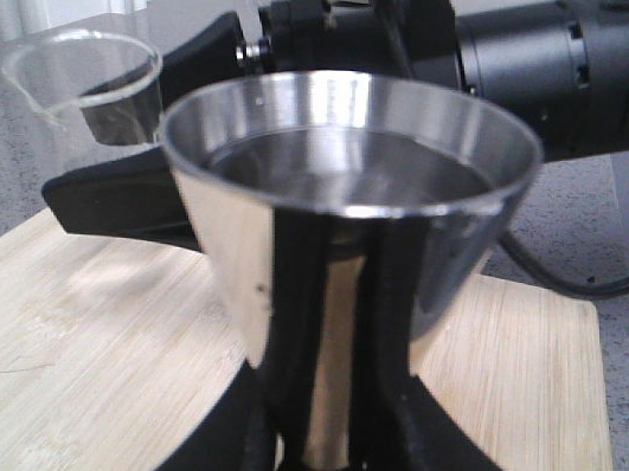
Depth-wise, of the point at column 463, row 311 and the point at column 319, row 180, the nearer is the point at column 319, row 180.
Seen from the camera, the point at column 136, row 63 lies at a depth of 210 millimetres.
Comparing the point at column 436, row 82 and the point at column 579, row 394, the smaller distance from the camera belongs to the point at column 436, row 82.
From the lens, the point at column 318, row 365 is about 75 millimetres away.
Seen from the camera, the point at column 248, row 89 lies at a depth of 95 millimetres.
